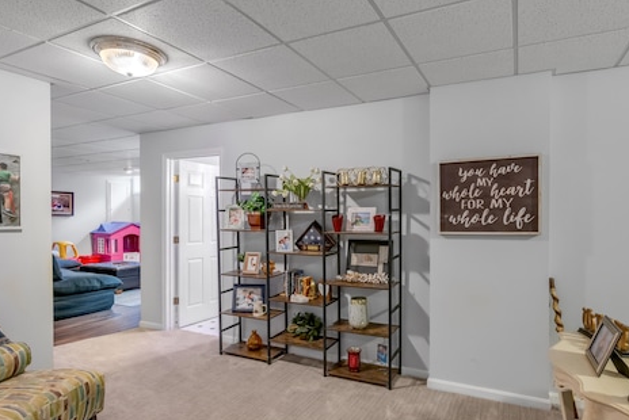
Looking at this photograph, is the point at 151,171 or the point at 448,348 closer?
the point at 448,348

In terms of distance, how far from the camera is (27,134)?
3.09 metres

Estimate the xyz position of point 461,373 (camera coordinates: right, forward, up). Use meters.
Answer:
(1.16, 2.79, -1.28)

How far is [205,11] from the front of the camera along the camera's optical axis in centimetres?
195

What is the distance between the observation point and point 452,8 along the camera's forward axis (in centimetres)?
182

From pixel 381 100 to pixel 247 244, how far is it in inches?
81.4

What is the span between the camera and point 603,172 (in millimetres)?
2455

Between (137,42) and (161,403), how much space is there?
8.16 ft

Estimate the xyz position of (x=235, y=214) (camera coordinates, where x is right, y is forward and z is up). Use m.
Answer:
(-0.80, 3.98, -0.05)

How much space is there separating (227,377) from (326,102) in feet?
8.48

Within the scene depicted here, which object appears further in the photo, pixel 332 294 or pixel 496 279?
pixel 332 294

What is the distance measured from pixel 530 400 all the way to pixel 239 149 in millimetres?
3537

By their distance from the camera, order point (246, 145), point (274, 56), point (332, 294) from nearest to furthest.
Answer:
1. point (274, 56)
2. point (332, 294)
3. point (246, 145)

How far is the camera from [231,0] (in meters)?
1.85

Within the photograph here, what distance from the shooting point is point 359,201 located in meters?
3.44

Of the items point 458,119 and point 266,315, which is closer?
point 458,119

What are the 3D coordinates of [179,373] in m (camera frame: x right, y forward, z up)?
(-1.17, 3.41, -1.45)

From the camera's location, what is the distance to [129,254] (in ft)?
30.4

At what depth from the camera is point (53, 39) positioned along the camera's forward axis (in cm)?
236

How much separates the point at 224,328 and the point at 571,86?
3.83 m

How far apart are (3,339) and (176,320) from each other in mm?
2330

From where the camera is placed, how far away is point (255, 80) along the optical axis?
293 cm

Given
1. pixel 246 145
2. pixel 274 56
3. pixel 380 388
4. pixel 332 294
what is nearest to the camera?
pixel 274 56
